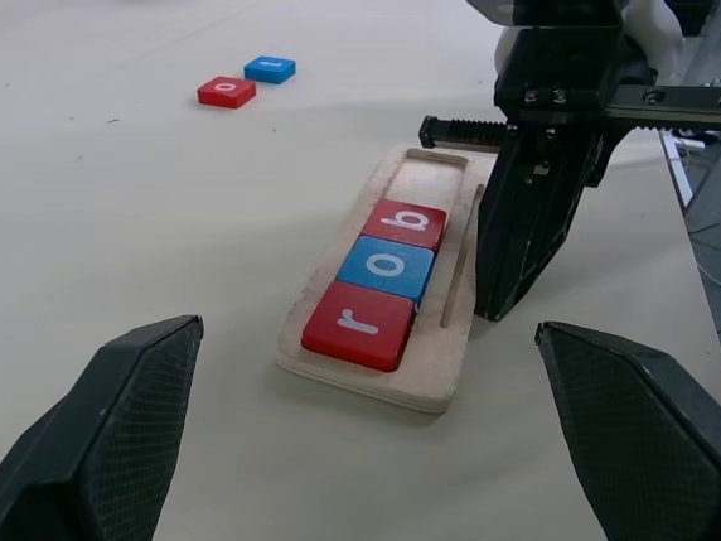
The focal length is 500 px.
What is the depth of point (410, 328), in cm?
18.7
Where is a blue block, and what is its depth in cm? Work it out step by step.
Pixel: (393, 267)
Edge pixels: (350, 253), (427, 279)
Span in pixels = √((427 - 350)² + (279 - 253)²) = 81 px
Actual span ≈ 3.4 cm
Distance = focal length · actual span / span in pixels = 500 · 3.4 / 81 = 21.0 cm
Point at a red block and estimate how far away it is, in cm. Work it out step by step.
Pixel: (359, 324)
Edge pixels: (313, 312), (408, 338)
Span in pixels = √((408 - 313)² + (338 - 312)²) = 98 px
Actual span ≈ 3.6 cm
Distance = focal length · actual span / span in pixels = 500 · 3.6 / 98 = 18.4 cm
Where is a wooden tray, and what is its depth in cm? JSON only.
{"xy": [446, 182], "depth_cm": 27.6}
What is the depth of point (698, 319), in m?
0.209
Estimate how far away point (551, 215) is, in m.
0.188
